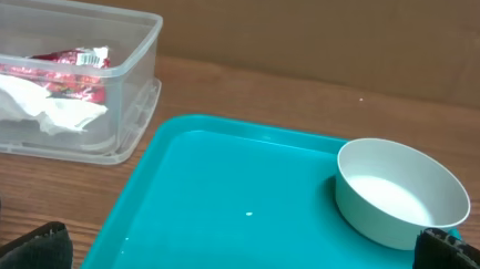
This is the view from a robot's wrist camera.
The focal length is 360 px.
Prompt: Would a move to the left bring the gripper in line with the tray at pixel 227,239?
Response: Yes.

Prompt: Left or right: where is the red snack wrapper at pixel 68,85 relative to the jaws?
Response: Left.

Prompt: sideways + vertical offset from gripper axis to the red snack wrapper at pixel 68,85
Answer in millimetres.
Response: 158 millimetres left / 45 millimetres down.

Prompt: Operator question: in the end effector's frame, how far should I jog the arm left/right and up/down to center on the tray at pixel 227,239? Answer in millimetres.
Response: 14 millimetres left / 152 millimetres down.

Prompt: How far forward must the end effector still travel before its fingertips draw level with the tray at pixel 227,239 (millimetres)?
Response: 152 millimetres.

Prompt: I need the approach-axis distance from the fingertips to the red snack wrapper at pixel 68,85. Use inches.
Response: 9.0 inches.

